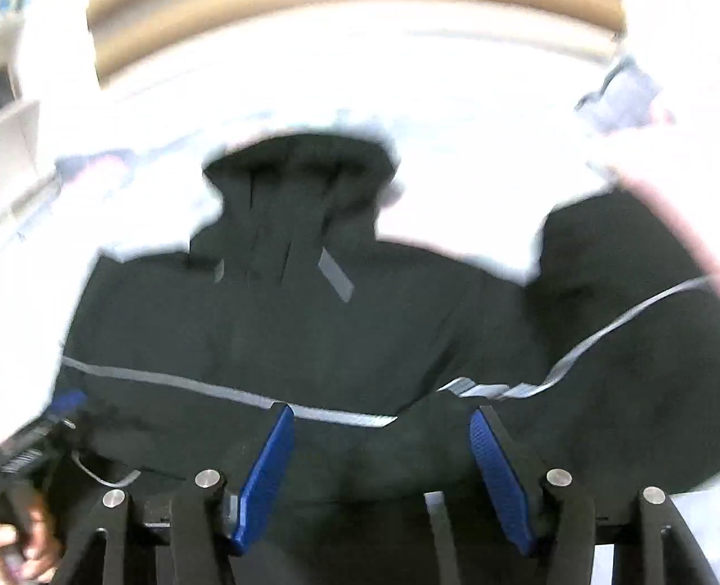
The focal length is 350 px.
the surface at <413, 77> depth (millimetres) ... 683
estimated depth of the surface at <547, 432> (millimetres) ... 162
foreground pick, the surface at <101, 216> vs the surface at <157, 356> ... surface at <157, 356>
